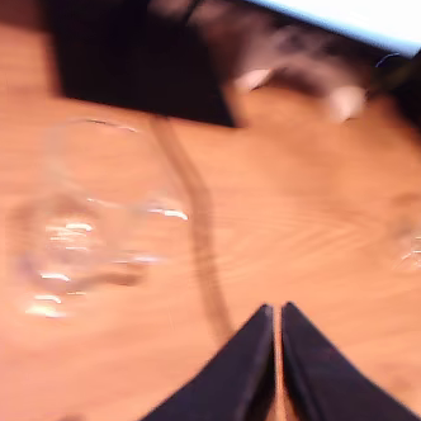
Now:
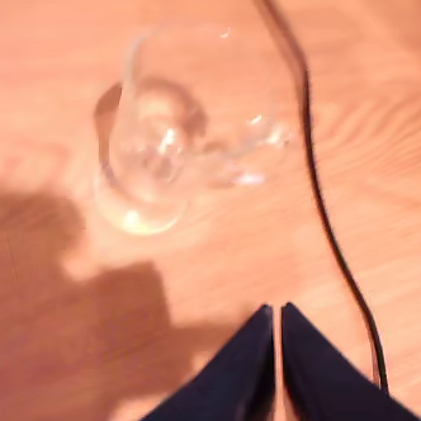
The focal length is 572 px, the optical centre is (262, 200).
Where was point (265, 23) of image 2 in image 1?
[170, 166]
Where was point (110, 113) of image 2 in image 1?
[28, 220]
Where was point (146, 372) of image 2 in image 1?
out of view
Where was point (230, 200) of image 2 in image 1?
[132, 297]
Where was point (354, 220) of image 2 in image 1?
hidden
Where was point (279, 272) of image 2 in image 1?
[177, 361]
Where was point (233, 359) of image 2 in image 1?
on the gripper
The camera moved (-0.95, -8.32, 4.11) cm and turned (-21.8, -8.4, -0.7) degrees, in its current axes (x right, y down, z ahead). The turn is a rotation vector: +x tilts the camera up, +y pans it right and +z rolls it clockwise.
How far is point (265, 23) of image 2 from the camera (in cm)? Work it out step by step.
In image 1: (170, 166)
Lens distortion: small
With the camera's turn undone = (170, 166) rotated by (21.8, 8.4, 0.7) degrees = (253, -68)
Disparity in y = -68 - 23 = -91 px
Pixels from centre = -68 - 200 = -268 px
Depth = (focal length * move down - pixels from centre * move ahead) / disparity = (572 * (-8.32) - (-268) * 4.11) / (-91) = (-4759.04 - (-1101.48)) / (-91) = -3657.56 / (-91) = 40.2 cm
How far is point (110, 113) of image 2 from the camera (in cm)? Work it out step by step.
In image 1: (28, 220)
Lens distortion: small
With the camera's turn undone = (28, 220) rotated by (21.8, 8.4, 0.7) degrees = (112, -4)
Disparity in y = -4 - 113 = -117 px
Pixels from centre = -4 - 200 = -204 px
Depth = (focal length * move down - pixels from centre * move ahead) / disparity = (572 * (-8.32) - (-204) * 4.11) / (-117) = (-4759.04 - (-838.44)) / (-117) = -3920.6 / (-117) = 33.5 cm
